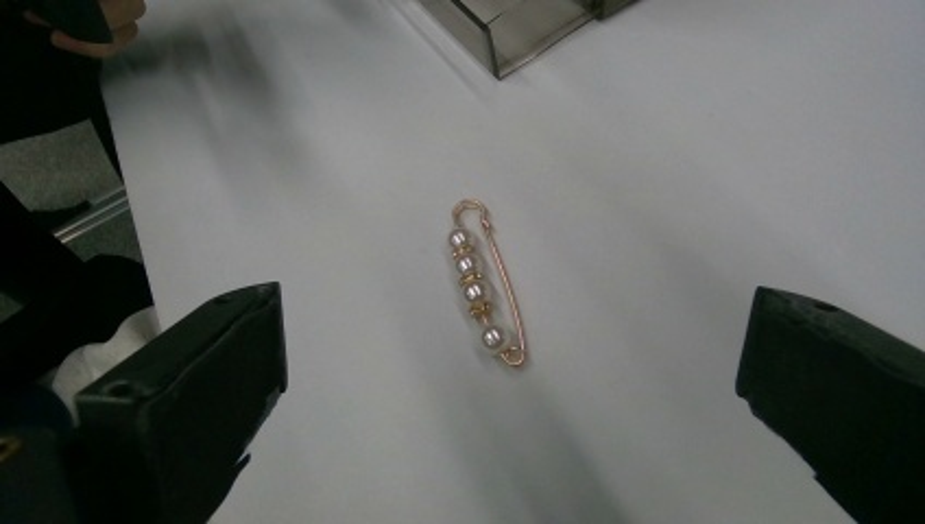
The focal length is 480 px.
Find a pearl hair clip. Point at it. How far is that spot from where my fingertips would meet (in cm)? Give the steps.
Where the fingertips would meet: at (499, 289), depth ≈ 11.2 cm
Pearl hair clip: at (509, 352), depth ≈ 17.7 cm
Ahead = object depth - fingertip depth = 17.7 - 11.2 = 6.5 cm
Right of the fingertips ≈ 0.9 cm
Down from the fingertips ≈ 2.7 cm
Distance = sqrt(ahead^2 + right^2 + down^2) = sqrt(6.5^2 + 0.9^2 + 2.7^2) = 7.1 cm
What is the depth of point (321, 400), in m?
0.182
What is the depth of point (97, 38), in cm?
16.7
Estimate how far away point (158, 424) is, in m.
0.048
